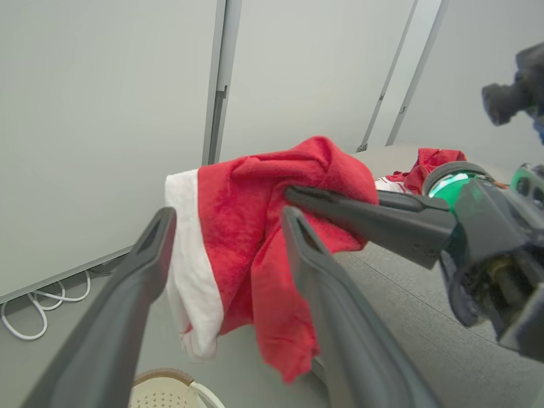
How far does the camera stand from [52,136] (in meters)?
0.46

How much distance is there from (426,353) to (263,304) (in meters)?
0.36

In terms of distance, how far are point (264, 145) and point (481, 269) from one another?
0.89m

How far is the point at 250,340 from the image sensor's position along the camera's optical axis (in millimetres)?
662

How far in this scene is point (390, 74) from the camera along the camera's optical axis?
1473 millimetres

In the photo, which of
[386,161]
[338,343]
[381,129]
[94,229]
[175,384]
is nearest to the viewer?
[338,343]

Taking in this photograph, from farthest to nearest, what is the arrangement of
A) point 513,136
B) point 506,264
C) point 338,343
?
1. point 513,136
2. point 506,264
3. point 338,343

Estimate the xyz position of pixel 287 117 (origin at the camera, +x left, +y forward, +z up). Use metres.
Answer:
(-0.055, 1.005, 0.313)

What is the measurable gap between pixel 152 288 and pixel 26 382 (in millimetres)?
661

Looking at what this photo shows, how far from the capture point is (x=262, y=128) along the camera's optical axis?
93.1 cm

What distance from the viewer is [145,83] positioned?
0.56 meters

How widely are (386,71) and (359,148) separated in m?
0.41

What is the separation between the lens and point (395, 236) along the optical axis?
0.14 m

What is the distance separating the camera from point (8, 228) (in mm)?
468

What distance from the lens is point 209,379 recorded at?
0.57 metres

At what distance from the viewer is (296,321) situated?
0.14 metres

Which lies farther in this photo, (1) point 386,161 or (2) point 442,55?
(2) point 442,55

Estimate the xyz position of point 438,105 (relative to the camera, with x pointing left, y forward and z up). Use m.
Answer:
(-0.790, 1.385, 0.470)

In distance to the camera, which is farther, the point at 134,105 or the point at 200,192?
the point at 134,105

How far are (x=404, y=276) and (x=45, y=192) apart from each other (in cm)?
66.4

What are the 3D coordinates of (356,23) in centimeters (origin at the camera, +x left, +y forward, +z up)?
(-31.4, 104.2, 67.6)

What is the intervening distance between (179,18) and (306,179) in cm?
59.3

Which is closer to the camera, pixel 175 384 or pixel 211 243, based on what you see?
pixel 211 243
